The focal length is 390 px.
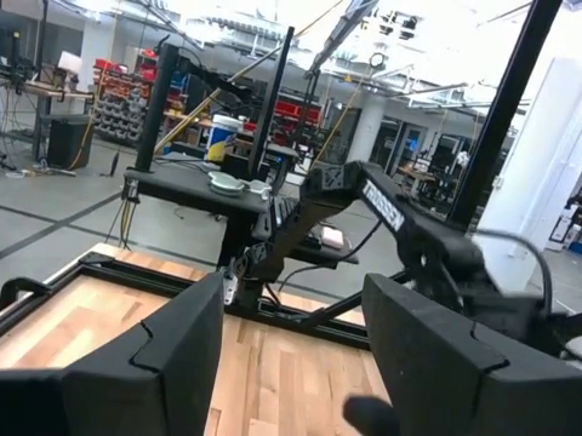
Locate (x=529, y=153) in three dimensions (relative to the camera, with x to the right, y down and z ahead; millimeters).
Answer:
(1999, -547, 3467)

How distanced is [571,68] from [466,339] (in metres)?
4.035

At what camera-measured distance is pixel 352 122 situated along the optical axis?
5.046 meters

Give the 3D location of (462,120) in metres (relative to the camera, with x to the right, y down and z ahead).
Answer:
(2.069, -1.185, 4.943)

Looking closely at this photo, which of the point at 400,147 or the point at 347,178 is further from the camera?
the point at 400,147

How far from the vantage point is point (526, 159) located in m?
3.475

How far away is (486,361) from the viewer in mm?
63

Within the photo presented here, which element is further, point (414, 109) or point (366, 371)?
point (414, 109)

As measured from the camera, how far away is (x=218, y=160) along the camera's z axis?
1777 mm

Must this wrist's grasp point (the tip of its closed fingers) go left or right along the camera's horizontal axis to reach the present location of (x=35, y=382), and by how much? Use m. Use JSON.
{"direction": "left", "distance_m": 0.024}

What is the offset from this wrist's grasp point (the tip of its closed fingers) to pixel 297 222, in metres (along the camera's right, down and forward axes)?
(0.009, -0.013, 0.569)

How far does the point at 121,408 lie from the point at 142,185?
4.549 ft

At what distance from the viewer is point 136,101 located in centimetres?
465.0

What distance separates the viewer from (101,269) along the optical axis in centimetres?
91.1

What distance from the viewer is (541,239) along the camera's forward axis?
138.71 inches

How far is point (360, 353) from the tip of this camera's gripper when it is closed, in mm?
828

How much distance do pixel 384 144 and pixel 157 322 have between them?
5326mm

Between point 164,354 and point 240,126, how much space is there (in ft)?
6.074

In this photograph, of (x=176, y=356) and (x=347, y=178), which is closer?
(x=176, y=356)

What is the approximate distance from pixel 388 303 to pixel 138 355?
55mm

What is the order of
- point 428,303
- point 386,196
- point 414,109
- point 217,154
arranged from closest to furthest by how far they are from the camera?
point 428,303
point 386,196
point 217,154
point 414,109

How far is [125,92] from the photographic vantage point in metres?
4.634

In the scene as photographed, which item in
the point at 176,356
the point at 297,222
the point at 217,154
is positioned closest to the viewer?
the point at 176,356

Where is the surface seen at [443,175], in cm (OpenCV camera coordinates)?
(189.5, -54.0, 509.3)

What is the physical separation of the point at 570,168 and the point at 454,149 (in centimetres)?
172.2

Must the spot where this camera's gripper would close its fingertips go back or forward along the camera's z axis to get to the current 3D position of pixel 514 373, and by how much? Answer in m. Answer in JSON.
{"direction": "back", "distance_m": 0.051}

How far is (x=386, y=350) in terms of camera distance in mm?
93
